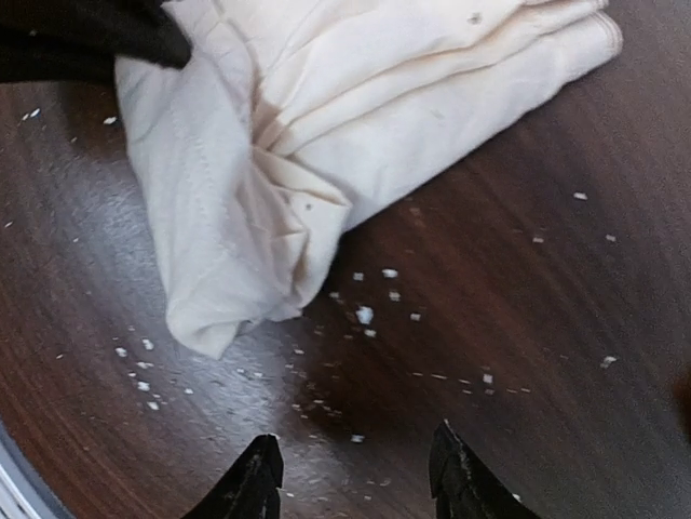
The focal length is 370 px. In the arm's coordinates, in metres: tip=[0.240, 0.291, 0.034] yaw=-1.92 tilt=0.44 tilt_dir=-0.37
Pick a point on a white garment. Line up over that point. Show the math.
White garment: pixel (310, 110)
Spot straight below the gripper: (355, 419)
Offset right in the image ≈ -0.012 m
Offset up in the image ≈ 0.098 m
Image right, in the arm's axes = (cos(yaw), sin(yaw)) = (cos(-1.92), sin(-1.92)) = (-0.342, -0.940)
Image up, in the arm's axes = (-sin(yaw), cos(yaw)) = (0.940, -0.342)
Move = offset right × image right + offset up × image up = -0.012 × (-0.342, -0.940) + 0.098 × (0.940, -0.342) = (0.096, -0.022) m
New position = tip + move = (0.240, 0.291) + (0.096, -0.022) = (0.336, 0.269) m
Distance to move = √(0.096² + (-0.022)²) = 0.098 m
Lined up already (within 0.02 m)? 0.098 ≥ 0.02, so no
